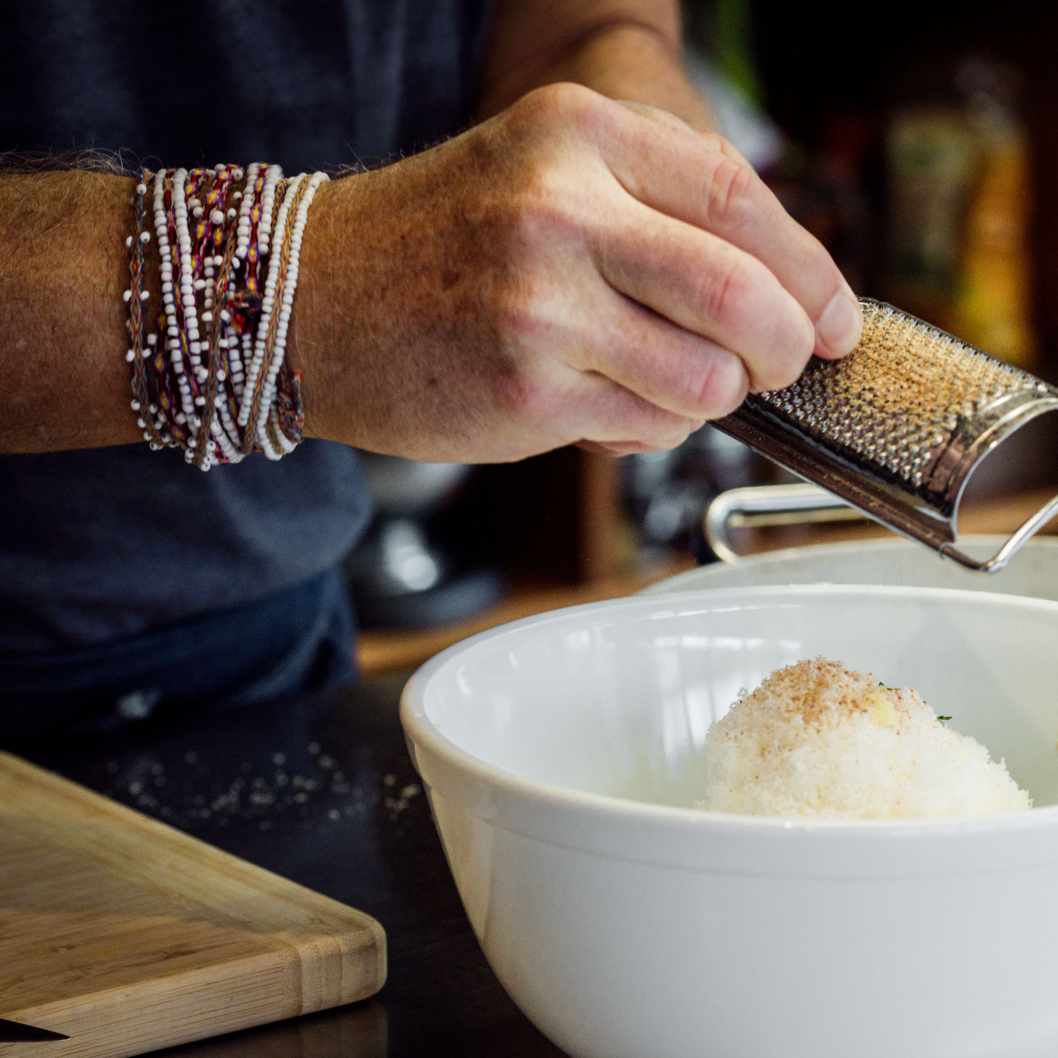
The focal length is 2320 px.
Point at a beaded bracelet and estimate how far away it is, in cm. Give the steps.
Position in the image: (218, 309)
Endpoints: (209, 467), (225, 167)
Size in pixels = √((225 − 209)² + (467 − 167)²) = 300 px
True size ≈ 8.9 cm
Distance = focal length × true size ÷ size in pixels = 2320 × 8.9 ÷ 300 = 68.8 cm
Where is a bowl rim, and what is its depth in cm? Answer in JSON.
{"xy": [787, 824], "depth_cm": 55.7}
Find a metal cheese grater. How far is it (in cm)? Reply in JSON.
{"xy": [913, 429], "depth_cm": 68.1}
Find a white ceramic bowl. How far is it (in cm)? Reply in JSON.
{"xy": [842, 903], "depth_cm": 56.3}
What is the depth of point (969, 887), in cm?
56.4
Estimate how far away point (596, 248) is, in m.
0.653
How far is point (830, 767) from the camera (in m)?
0.636
